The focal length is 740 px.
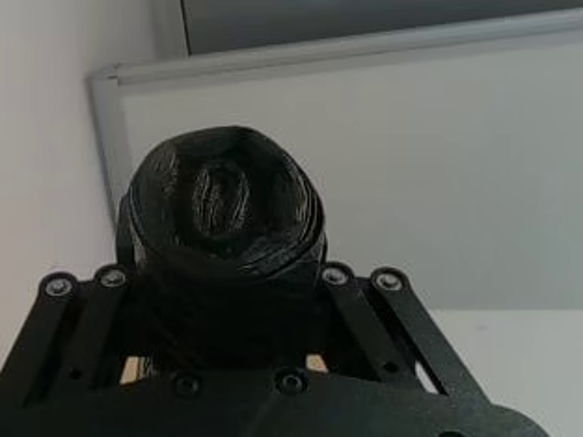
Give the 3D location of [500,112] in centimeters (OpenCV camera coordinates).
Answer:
(19.9, -10.4, 72.2)

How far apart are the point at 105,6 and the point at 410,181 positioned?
394 mm

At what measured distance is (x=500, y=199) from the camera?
755 mm

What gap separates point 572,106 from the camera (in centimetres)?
72.4

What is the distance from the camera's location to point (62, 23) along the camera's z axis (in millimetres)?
693

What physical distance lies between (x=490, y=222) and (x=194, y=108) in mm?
318

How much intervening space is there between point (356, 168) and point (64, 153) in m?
0.290

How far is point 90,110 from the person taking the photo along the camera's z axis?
757 mm

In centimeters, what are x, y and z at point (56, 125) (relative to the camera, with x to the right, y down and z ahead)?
(-22.6, -8.9, 68.4)

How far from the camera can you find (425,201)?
756 mm

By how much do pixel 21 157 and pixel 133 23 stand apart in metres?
0.355

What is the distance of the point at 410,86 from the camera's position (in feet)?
2.347

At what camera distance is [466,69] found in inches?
27.80

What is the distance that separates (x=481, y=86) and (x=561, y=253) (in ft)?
0.635

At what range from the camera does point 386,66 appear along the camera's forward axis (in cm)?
70.7

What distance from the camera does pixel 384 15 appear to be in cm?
112.6

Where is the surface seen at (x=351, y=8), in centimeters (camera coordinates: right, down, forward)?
(9.2, -32.6, 112.4)
